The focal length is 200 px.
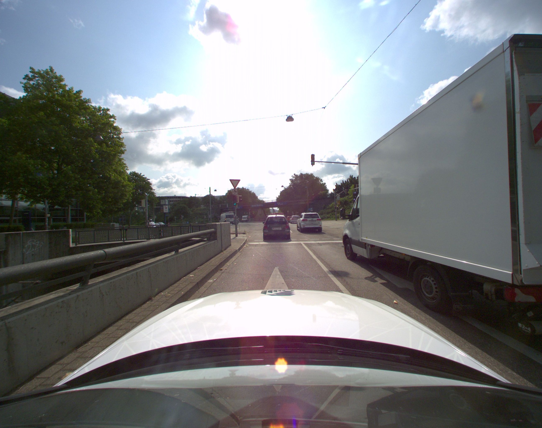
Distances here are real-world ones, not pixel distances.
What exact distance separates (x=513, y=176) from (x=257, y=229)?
2125cm

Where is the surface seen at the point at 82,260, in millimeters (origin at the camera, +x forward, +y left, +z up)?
(9197, 8719, -2132)

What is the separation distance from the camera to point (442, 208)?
269 centimetres

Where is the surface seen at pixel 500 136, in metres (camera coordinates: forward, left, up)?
(2.23, -2.48, 0.83)

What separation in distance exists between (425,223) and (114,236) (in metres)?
13.6

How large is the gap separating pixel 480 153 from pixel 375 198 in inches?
86.4

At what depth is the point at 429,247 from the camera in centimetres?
292

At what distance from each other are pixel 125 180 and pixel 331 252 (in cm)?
2650

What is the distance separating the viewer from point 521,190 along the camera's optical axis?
7.60 ft

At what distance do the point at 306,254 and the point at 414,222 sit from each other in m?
4.64

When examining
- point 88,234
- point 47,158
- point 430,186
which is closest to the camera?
point 430,186

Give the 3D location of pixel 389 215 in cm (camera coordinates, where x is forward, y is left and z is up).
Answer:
(396, -224, -6)

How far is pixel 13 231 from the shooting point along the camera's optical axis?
24.9m

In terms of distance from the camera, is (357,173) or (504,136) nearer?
(504,136)

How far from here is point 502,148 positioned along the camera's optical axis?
232cm

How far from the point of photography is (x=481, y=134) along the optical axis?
7.75ft

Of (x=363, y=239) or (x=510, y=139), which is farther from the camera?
(x=363, y=239)

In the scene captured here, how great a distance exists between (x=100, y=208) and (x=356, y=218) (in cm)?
2645

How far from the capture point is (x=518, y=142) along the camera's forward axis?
2318mm

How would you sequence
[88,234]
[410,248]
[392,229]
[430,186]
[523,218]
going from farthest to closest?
[88,234] > [392,229] > [410,248] > [430,186] > [523,218]

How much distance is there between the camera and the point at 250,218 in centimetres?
7449

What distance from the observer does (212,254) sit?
675cm

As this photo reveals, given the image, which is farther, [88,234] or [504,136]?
[88,234]
